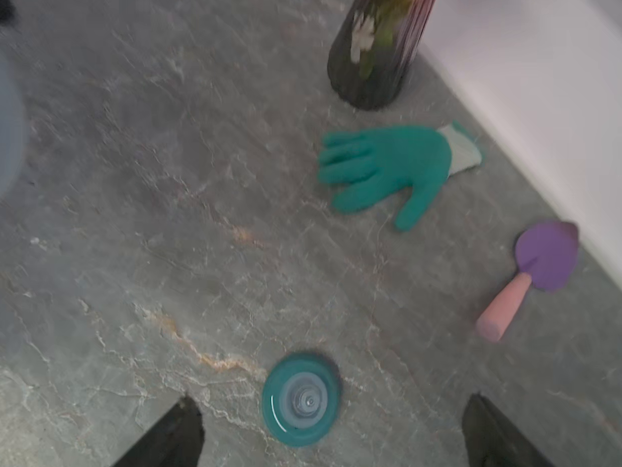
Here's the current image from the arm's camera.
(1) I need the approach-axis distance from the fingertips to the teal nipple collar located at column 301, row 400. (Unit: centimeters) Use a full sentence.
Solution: To be level with the teal nipple collar located at column 301, row 400, the gripper must still advance 12.8 cm.
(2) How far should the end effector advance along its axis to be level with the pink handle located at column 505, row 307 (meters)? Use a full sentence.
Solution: The gripper's remaining advance to be level with the pink handle located at column 505, row 307 is 0.217 m.
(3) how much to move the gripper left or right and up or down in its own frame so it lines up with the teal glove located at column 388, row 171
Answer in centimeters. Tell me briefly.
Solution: Go 6.5 cm to the right and 3.3 cm down.
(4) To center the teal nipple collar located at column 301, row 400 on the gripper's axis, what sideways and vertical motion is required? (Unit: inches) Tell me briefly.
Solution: Go 1.0 in to the left and 6.2 in down.
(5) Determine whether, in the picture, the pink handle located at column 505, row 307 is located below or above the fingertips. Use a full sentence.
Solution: In the picture, the pink handle located at column 505, row 307 is above the fingertips.
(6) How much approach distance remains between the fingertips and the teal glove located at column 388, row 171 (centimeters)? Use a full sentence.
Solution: Measured along the approach axis, the fingertips are short of the teal glove located at column 388, row 171 by 31.6 cm.
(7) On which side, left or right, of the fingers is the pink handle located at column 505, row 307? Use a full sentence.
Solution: Relative to the end effector, the pink handle located at column 505, row 307 falls on the right.
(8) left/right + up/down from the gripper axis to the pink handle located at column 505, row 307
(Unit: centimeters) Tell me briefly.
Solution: Go 17.8 cm to the right and 13.7 cm down.
